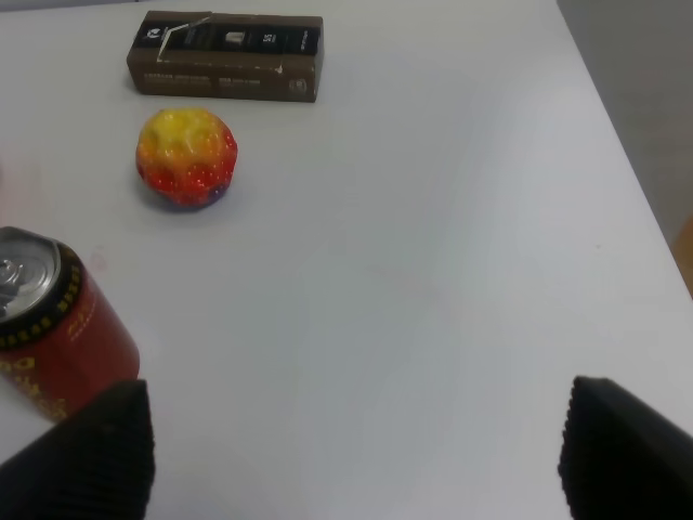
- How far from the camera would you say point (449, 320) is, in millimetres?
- 419 millimetres from the camera.
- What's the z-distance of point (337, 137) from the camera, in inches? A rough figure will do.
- 21 inches or so.
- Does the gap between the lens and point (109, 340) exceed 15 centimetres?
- yes
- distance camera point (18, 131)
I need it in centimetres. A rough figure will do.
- 53 centimetres.
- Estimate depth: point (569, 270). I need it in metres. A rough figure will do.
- About 0.44 metres from the camera.
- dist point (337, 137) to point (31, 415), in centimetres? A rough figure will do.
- I'd say 29 centimetres.
